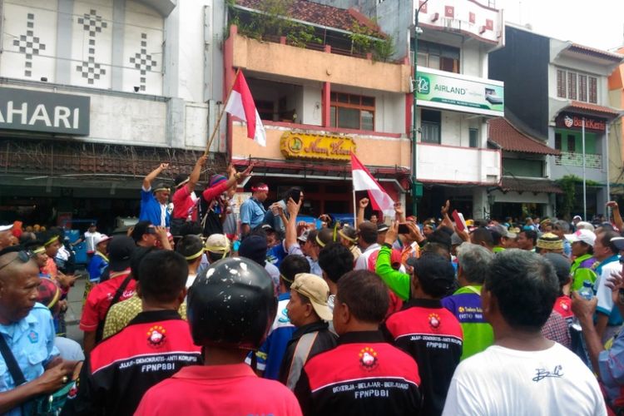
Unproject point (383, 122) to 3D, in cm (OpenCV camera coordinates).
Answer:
(290, -348, 1888)

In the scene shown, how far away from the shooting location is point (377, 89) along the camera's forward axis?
18.0 metres

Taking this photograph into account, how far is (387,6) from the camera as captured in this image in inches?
779

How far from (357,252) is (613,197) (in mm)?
26510

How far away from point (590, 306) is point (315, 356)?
1.62 meters

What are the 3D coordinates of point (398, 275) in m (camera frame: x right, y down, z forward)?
(0.74, 0.57, 3.92)

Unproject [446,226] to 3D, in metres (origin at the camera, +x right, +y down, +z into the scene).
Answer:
(2.13, 0.30, 7.33)

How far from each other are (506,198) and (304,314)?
69.9ft

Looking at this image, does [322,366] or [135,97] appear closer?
[322,366]

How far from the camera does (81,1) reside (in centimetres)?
1337

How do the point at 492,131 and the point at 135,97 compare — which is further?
the point at 492,131

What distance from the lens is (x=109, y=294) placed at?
11.5 feet

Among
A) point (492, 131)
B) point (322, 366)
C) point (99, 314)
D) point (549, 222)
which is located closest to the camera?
point (322, 366)

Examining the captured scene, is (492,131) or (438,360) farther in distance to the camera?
(492,131)

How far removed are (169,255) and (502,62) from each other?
26117 millimetres

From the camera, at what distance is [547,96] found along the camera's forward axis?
2353 cm

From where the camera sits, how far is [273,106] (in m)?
18.2

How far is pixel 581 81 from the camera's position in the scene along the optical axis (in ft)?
82.4

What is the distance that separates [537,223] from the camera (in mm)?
15453

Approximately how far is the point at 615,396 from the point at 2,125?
13.6m

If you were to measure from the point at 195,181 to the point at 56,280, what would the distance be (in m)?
1.90

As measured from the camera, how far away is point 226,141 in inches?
608

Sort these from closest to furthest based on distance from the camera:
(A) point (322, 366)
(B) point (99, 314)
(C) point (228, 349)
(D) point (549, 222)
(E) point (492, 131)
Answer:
(C) point (228, 349) < (A) point (322, 366) < (B) point (99, 314) < (D) point (549, 222) < (E) point (492, 131)
